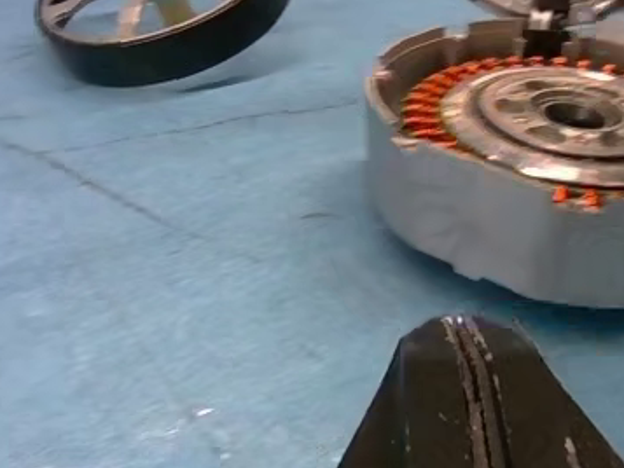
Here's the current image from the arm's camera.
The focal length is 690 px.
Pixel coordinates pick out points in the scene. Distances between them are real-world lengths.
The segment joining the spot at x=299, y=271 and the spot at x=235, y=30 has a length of 104 millimeters.
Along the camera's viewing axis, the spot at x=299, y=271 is 153 millimeters out.
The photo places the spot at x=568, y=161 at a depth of 133 millimeters.
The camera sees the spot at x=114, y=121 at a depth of 212 millimeters.
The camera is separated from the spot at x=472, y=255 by 136 millimeters.
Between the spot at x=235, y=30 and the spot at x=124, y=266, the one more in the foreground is the spot at x=124, y=266.
